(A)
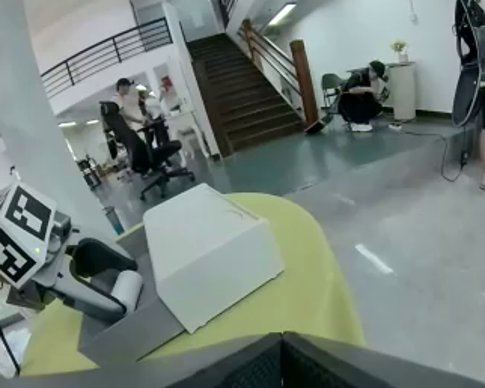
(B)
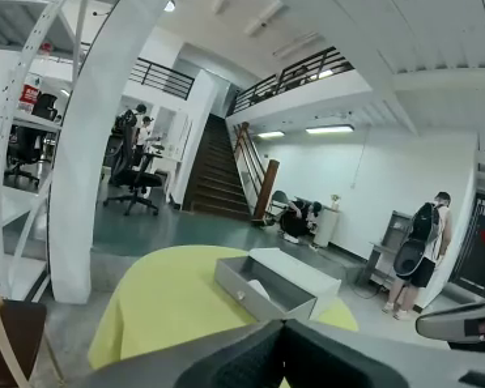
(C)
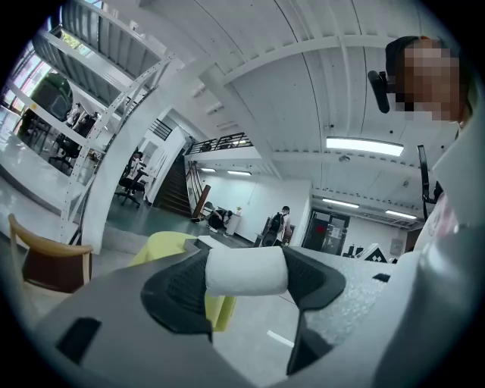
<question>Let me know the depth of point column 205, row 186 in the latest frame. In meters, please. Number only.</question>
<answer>3.88</answer>
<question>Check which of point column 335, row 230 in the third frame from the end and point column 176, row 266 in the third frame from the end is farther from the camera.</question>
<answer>point column 335, row 230 in the third frame from the end</answer>
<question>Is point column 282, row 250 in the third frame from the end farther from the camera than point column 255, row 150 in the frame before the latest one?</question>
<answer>no</answer>
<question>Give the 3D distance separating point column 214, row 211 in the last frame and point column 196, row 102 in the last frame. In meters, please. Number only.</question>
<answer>7.55</answer>
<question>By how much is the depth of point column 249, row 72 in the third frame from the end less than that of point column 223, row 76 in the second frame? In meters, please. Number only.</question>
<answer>3.49</answer>
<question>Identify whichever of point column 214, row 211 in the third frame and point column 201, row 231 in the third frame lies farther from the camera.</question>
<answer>point column 214, row 211 in the third frame</answer>
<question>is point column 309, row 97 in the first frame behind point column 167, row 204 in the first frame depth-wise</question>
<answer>yes</answer>
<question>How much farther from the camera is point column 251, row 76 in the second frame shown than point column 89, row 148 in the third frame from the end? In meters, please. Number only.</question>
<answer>1.76</answer>
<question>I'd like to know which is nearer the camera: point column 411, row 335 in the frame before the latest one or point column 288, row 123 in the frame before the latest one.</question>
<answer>point column 411, row 335 in the frame before the latest one</answer>
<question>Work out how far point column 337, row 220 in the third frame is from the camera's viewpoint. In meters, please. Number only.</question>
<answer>4.47</answer>
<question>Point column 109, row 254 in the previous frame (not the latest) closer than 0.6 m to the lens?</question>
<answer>no</answer>
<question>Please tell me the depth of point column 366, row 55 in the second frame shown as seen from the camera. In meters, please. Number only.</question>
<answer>1.70</answer>
